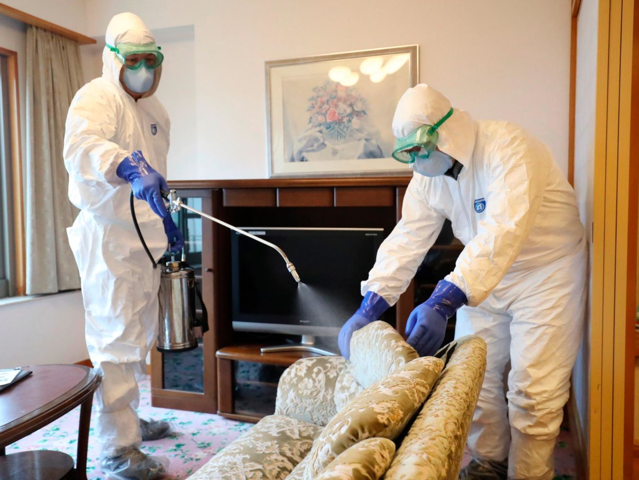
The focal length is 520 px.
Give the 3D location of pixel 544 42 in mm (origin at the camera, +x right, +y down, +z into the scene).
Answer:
(1185, -1041, 2751)

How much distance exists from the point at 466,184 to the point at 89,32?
3.09 metres

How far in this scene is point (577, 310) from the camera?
72.1 inches

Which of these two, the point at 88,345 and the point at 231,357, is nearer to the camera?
the point at 88,345

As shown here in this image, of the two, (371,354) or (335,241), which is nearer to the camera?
(371,354)

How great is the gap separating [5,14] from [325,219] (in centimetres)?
234

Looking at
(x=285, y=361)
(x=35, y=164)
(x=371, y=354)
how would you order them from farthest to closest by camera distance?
(x=35, y=164), (x=285, y=361), (x=371, y=354)

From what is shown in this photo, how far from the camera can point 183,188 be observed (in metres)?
2.91

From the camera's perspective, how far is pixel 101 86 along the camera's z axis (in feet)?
7.03

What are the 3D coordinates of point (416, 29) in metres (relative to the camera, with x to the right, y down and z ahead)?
(0.55, -1.19, 2.97)

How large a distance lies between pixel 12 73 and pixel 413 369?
133 inches

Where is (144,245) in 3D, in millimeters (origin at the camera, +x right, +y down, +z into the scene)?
(-699, 22, 2105)

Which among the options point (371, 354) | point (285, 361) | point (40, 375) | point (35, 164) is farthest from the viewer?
point (35, 164)

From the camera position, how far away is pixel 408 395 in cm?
109

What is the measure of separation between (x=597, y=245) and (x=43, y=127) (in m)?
3.28

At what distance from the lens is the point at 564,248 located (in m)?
1.86

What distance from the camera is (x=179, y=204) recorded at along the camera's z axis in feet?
6.34

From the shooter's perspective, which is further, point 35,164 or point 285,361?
point 35,164

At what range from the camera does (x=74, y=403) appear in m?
1.80

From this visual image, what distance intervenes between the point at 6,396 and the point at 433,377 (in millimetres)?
1486

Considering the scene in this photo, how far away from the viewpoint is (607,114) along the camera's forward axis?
1629mm

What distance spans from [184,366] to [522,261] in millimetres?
2068

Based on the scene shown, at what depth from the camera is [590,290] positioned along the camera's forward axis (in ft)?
5.84
